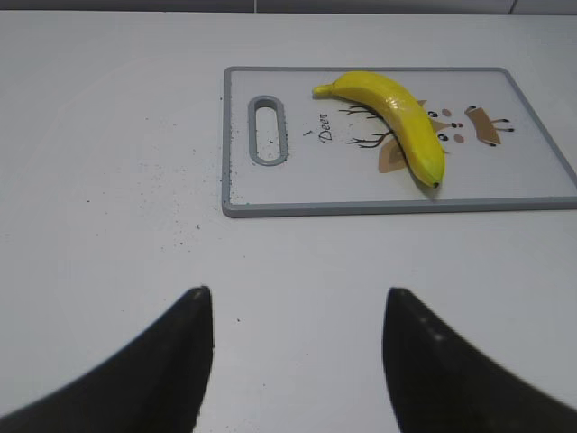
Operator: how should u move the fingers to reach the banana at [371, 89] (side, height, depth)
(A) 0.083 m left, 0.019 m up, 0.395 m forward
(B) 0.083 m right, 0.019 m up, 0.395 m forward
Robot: B
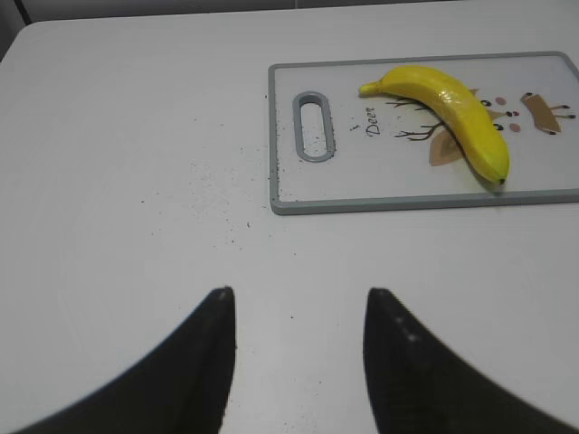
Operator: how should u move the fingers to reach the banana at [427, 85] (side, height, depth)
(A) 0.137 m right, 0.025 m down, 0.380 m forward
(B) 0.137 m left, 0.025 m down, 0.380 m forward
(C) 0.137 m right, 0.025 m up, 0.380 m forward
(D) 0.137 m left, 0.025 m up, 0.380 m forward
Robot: C
